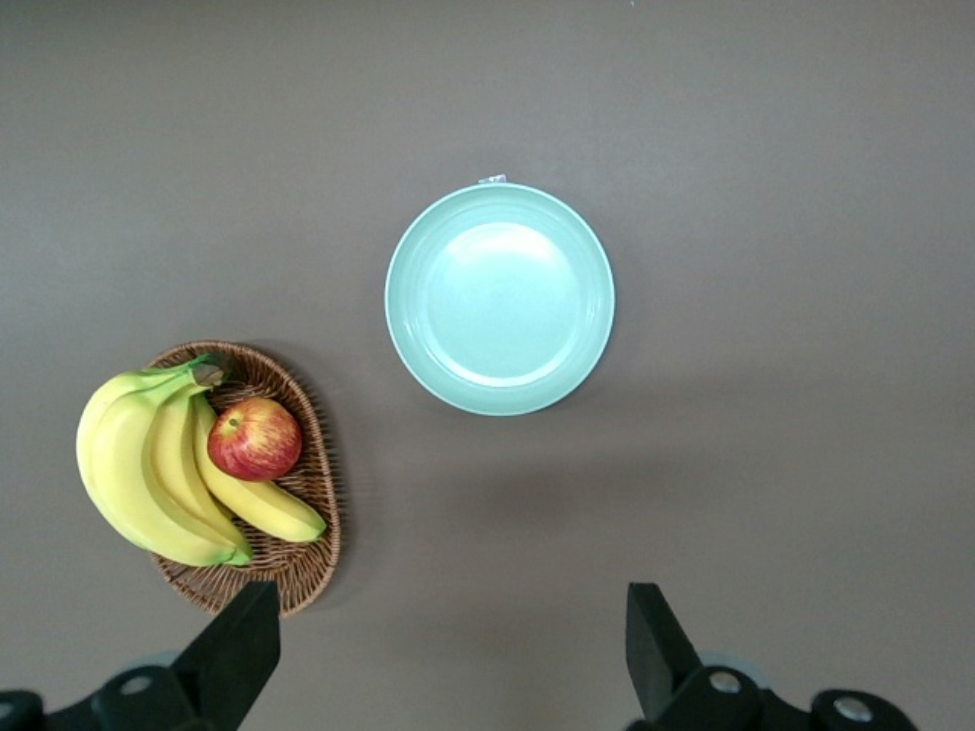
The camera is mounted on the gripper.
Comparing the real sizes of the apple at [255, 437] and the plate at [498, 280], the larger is the plate.
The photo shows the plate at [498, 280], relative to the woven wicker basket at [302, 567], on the right.
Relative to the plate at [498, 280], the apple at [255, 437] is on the left in the image.
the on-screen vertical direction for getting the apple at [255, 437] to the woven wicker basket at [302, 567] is down
